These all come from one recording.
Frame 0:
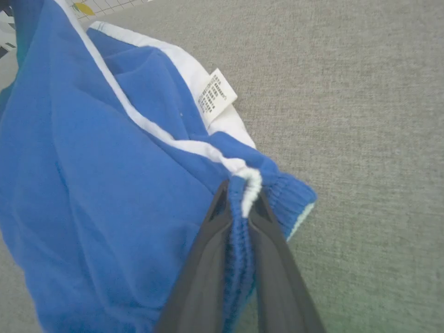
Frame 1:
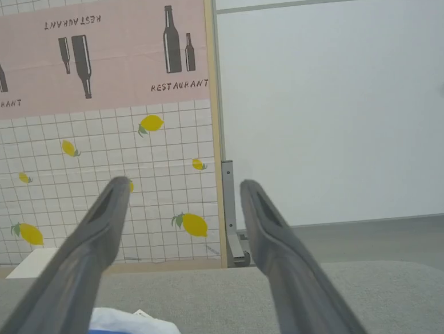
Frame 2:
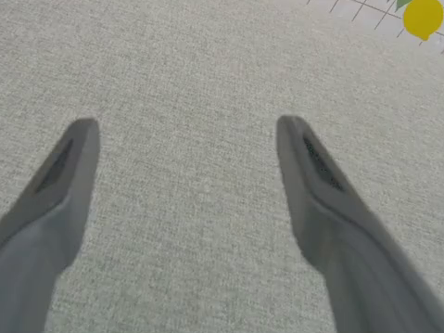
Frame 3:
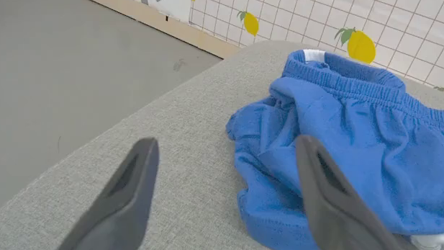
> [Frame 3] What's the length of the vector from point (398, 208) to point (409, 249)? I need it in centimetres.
approx 4.4cm
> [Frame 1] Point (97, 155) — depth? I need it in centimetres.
I'd estimate 85.3cm.
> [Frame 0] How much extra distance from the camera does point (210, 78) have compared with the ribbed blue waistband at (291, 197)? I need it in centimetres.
My estimate is 4.3cm.
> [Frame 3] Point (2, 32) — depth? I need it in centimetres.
About 118.3cm.
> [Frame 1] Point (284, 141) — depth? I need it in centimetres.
Close to 107.3cm.
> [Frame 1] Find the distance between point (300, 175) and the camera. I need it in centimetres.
It's about 111.1cm away.
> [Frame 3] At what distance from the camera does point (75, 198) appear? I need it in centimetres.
I'd estimate 24.9cm.
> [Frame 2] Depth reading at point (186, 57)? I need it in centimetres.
25.5cm, roughly.
